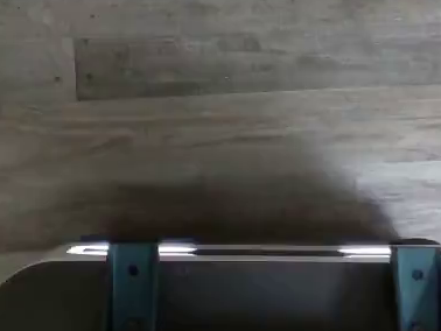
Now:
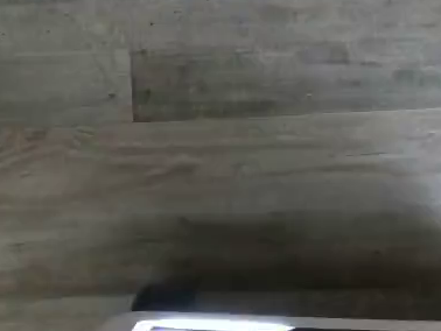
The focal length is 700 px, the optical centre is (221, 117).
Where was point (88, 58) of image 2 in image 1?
[37, 46]
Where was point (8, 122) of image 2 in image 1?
out of view
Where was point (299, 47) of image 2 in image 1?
[218, 37]
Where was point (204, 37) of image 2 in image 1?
[138, 28]
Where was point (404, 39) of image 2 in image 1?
[305, 31]
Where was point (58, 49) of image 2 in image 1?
[11, 37]
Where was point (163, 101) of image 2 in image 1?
[103, 83]
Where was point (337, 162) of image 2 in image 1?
[250, 134]
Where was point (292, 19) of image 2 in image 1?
[212, 13]
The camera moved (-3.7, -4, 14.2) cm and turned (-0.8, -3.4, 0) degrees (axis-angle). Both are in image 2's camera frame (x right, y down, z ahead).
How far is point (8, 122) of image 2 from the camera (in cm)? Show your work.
Match in image 1: out of view, so can't triangulate
Depth by eye ≈ 81.3 cm
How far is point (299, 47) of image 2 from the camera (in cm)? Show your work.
Match in image 1: (218, 37)
Lens distortion: small
Without the rotation = (218, 37) rotated by (0.8, 3.4, 0) degrees = (260, 27)
Shift in x = 260 - 299 = -39 px
Pixels from centre = 260 - 221 = 39 px
Depth = (focal length * move right - pixels from centre * move ahead) / shift = (700 * (-3.7) - 39 * 14.2) / (-39) = (-2590 - 553.8) / (-39) = -3143.8 / (-39) = 80.6 cm
